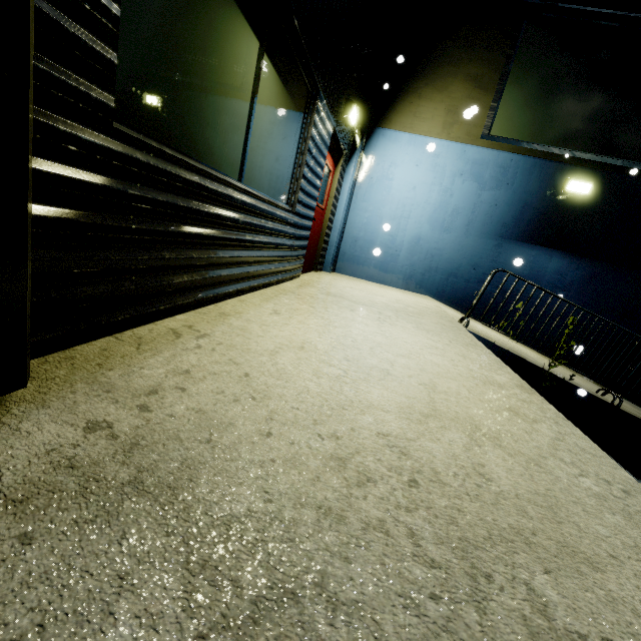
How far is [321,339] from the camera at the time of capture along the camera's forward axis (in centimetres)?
252

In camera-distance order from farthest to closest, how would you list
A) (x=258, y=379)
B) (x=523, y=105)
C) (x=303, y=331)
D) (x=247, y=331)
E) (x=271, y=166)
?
(x=523, y=105), (x=271, y=166), (x=303, y=331), (x=247, y=331), (x=258, y=379)

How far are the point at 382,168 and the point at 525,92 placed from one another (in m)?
3.34

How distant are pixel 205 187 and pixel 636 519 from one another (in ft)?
9.13

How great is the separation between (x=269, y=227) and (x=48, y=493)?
317 cm

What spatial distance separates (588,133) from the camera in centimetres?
692

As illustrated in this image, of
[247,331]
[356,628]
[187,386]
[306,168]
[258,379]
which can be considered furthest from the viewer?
[306,168]

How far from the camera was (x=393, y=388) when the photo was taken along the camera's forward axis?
1.92 metres

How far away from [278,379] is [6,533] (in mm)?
1105

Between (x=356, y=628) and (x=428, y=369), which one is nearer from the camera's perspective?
(x=356, y=628)

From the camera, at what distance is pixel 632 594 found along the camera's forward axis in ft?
2.96

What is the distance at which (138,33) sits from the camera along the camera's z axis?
1539 millimetres

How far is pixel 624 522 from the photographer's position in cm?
120

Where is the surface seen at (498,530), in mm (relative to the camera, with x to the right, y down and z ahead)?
(564, 666, 1017)

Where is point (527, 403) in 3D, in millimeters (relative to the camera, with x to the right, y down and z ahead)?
(1427, 570, 2211)

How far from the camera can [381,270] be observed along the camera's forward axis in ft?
26.8

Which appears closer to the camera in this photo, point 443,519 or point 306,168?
point 443,519

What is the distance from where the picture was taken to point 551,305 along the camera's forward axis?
25.0 ft

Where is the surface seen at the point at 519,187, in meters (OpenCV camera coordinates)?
(4.49, -3.00, 7.25)

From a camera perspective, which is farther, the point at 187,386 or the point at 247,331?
the point at 247,331

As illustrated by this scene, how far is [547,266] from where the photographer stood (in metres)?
7.46

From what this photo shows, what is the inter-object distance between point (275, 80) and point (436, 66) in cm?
598

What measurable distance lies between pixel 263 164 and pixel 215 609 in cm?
346
